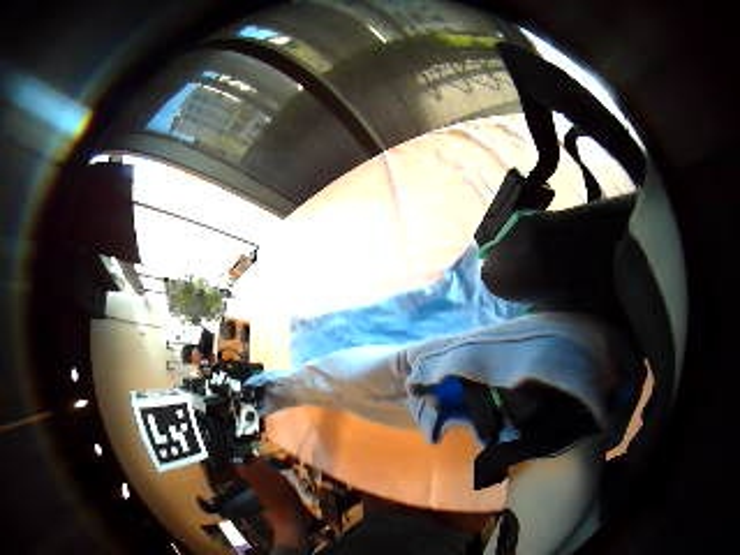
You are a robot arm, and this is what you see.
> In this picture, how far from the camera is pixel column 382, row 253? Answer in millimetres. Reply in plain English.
Measured from the camera, pixel column 382, row 253 is 339 millimetres away.
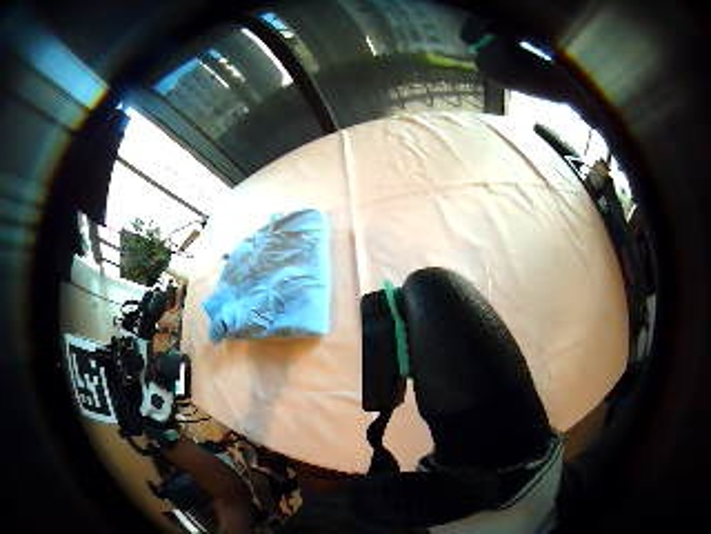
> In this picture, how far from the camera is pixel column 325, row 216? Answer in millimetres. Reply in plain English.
Measured from the camera, pixel column 325, row 216 is 293 millimetres away.
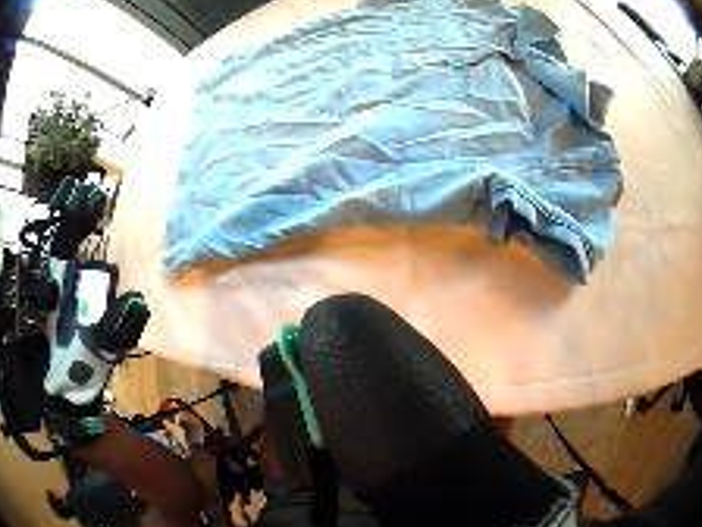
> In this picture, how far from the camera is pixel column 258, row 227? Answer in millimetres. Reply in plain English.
Measured from the camera, pixel column 258, row 227 is 204 millimetres away.
